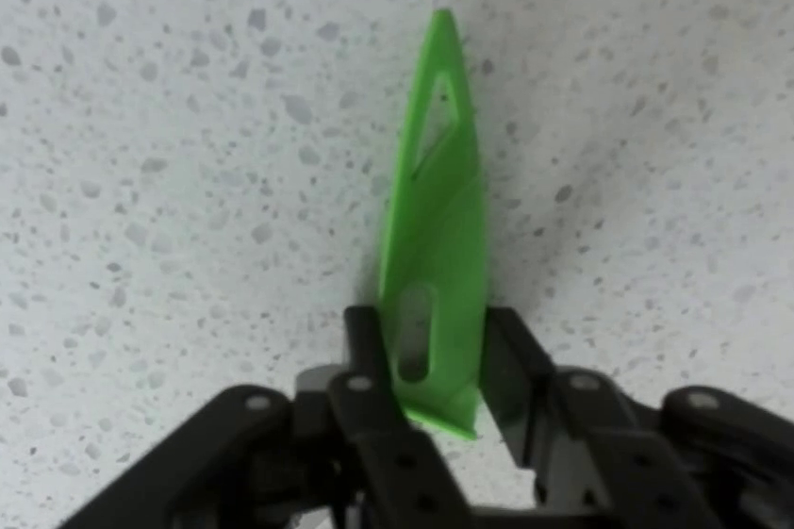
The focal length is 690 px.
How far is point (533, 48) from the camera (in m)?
0.15
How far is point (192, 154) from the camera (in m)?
0.15
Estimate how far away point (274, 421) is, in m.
0.12
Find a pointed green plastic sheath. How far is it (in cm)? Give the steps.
Pixel: (432, 256)
Endpoints: (433, 15), (433, 424)
Size in pixels = 424 - 15 = 409 px
Actual size ≈ 9.5 cm
Depth = focal length × actual size / size in pixels = 690 × 9.5 / 409 = 16.0 cm
